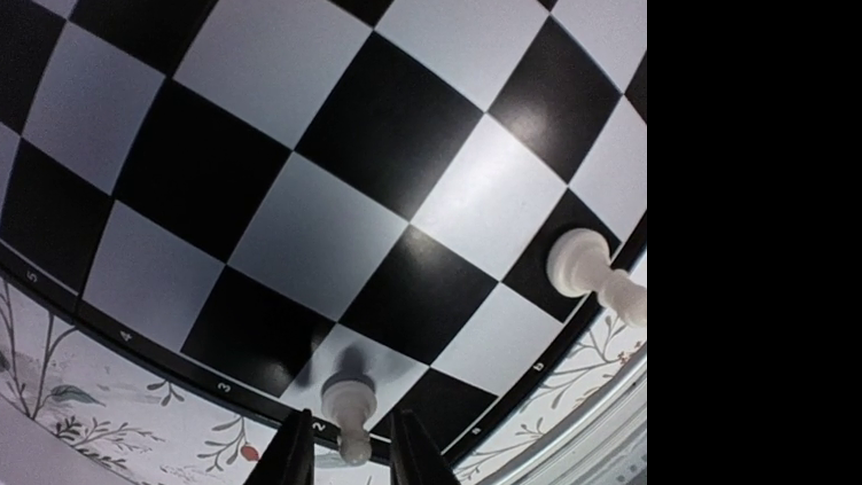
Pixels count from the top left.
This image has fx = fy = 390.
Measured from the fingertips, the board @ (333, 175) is 6.4 cm away.
